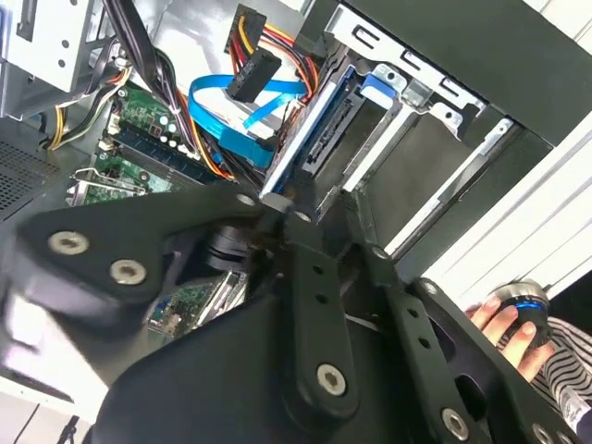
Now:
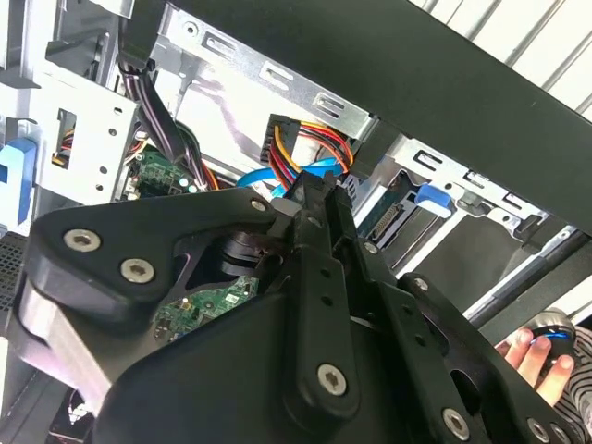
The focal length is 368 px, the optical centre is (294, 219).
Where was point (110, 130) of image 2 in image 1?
[71, 1]
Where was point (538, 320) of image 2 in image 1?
[512, 290]
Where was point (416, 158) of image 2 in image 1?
[355, 34]
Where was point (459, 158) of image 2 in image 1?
[395, 34]
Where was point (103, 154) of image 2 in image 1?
[64, 27]
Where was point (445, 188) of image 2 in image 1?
[388, 78]
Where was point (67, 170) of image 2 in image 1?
[31, 43]
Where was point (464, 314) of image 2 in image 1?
[412, 220]
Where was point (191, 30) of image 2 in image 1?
out of view
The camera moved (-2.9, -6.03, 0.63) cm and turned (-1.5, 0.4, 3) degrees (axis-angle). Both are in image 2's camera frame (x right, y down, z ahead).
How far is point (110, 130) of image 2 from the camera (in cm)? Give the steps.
Same point in image 1: (71, 1)
Lens distortion: small
Corrected for the turn = (71, 1) rotated by (1.5, -0.4, -3) degrees = (52, -1)
Parallax in y = -1 − 130 = -131 px
Pixels from centre = -1 − 219 = -220 px
Depth = (focal length × move down − pixels from centre × move ahead) / parallax = (368 × (-6.03) − (-220) × 0.63) / (-131) = (-2219.04 − (-138.6)) / (-131) = -2080.44 / (-131) = 15.9 cm
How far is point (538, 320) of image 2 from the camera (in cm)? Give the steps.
Same point in image 1: (512, 290)
Lens distortion: small
Corrected for the turn = (512, 290) rotated by (1.5, -0.4, -3) degrees = (511, 268)
Parallax in y = 268 − 320 = -52 px
Pixels from centre = 268 − 219 = 49 px
Depth = (focal length × move down − pixels from centre × move ahead) / parallax = (368 × (-6.03) − 49 × 0.63) / (-52) = (-2219.04 − 30.87) / (-52) = -2249.91 / (-52) = 43.3 cm
